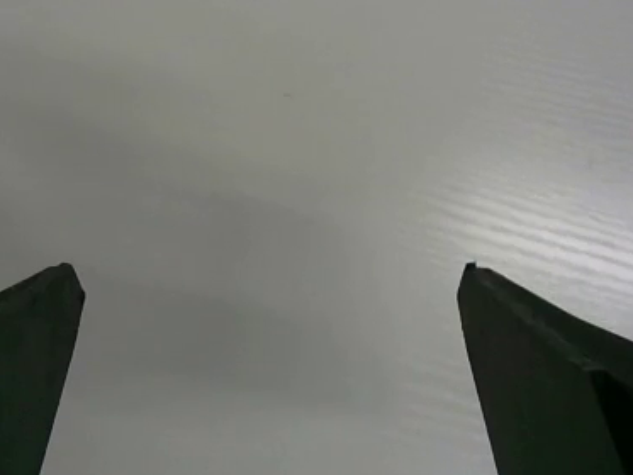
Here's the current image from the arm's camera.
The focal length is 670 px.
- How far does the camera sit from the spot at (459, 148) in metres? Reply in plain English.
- The depth of the spot at (459, 148) is 0.238 m.
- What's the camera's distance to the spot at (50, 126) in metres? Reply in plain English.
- From the lens, the spot at (50, 126) is about 0.242 m away.
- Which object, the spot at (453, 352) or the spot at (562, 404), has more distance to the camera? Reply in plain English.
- Looking at the spot at (453, 352) and the spot at (562, 404), the one further back is the spot at (453, 352).
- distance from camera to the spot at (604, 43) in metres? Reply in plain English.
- The spot at (604, 43) appears at a camera distance of 0.234 m.
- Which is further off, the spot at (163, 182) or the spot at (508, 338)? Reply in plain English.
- Given the spot at (163, 182) and the spot at (508, 338), the farther one from the lens is the spot at (163, 182).
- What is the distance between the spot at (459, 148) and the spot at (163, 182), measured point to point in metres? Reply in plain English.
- Straight-line distance, the spot at (459, 148) to the spot at (163, 182): 0.108 m.
